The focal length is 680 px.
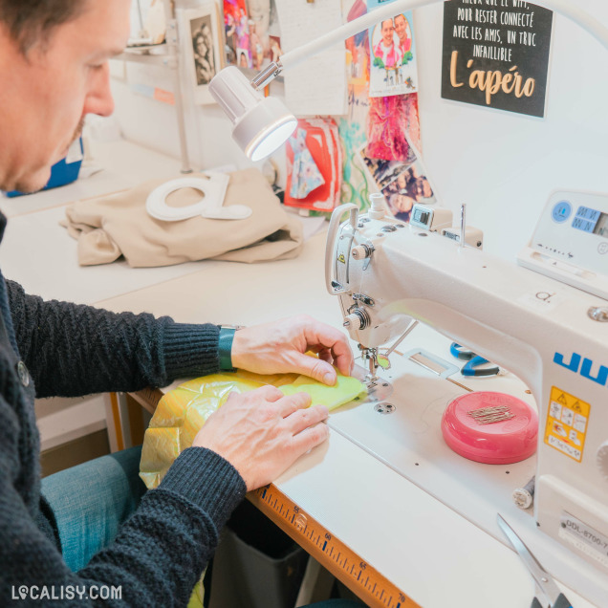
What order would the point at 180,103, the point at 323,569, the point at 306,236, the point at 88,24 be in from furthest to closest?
the point at 180,103, the point at 306,236, the point at 323,569, the point at 88,24

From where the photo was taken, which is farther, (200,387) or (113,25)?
(200,387)

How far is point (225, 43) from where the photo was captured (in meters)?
1.99

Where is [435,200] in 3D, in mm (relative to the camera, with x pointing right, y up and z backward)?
(289, 228, -1485)

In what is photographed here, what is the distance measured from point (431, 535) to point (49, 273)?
1.11 meters

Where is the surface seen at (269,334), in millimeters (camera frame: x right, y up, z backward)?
(-57, -49, -1101)

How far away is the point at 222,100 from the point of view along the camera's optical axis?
0.93m

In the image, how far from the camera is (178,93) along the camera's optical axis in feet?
7.25

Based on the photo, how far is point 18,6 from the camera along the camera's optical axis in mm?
591

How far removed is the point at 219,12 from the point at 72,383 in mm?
1306

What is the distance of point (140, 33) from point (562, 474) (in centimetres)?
211

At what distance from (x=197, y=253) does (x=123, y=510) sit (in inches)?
24.7

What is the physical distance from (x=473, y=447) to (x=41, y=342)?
0.69m

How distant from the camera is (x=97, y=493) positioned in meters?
1.13

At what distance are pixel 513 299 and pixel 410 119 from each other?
2.67ft

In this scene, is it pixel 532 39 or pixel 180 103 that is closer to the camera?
pixel 532 39

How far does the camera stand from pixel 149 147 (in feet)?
8.66

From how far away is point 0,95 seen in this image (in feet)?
2.08

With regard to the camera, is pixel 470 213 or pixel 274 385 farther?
pixel 470 213

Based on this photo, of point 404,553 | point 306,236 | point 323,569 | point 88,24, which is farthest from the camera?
point 306,236

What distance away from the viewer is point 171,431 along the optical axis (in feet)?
3.34

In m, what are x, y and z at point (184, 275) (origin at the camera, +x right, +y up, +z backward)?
(-0.27, 0.06, -1.53)

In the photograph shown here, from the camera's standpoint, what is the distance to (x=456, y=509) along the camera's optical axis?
84 centimetres
